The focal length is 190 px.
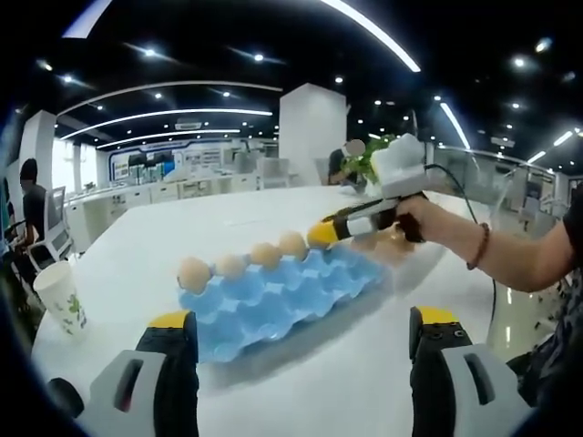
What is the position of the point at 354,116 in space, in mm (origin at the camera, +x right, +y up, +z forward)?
(1427, 2692, 4298)

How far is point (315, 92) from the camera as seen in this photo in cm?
317.8

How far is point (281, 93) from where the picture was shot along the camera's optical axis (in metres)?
3.838

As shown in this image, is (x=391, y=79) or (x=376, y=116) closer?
(x=391, y=79)

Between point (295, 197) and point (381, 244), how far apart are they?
2.266 feet

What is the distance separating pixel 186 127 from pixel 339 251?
667.9cm

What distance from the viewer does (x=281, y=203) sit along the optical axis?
789 mm

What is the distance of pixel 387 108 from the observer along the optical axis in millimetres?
3883

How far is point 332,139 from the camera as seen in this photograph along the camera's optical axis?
363.6cm

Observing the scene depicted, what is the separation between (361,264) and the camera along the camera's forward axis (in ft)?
0.820

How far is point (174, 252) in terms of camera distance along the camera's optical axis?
13.10 inches

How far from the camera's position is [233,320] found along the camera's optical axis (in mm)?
147

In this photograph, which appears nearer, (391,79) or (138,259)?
(138,259)

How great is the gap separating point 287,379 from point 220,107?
558.2cm

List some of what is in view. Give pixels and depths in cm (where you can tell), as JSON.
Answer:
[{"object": "smooth white table", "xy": [136, 247], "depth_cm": 33.4}, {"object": "blue moulded egg tray", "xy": [272, 295], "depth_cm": 17.7}, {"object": "white paper cup", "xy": [63, 298]}]

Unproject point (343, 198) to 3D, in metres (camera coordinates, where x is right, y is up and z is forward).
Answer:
(0.218, 0.112, 0.923)

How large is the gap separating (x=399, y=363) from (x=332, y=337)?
7.5cm

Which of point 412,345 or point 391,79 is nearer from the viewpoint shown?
point 412,345
